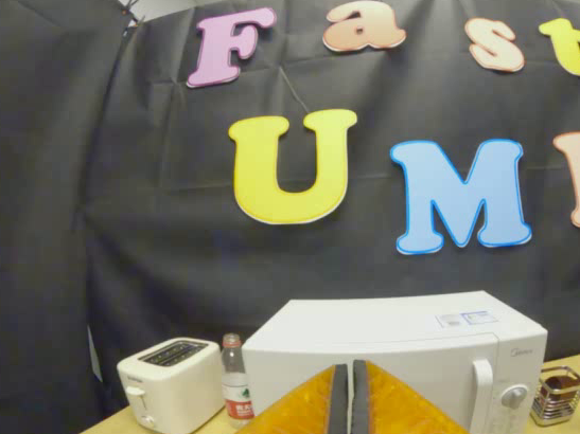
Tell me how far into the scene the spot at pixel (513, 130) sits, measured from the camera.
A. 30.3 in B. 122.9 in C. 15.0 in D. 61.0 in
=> A. 30.3 in
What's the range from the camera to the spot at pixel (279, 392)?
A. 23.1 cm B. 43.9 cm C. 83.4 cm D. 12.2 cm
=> B. 43.9 cm
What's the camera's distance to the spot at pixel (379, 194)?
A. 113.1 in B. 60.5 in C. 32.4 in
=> C. 32.4 in
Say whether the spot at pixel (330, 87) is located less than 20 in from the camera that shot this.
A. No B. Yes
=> A. No
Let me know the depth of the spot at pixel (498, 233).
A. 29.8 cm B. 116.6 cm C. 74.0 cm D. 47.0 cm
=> C. 74.0 cm
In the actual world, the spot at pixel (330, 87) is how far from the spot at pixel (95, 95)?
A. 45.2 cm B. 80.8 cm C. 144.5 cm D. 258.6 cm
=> B. 80.8 cm
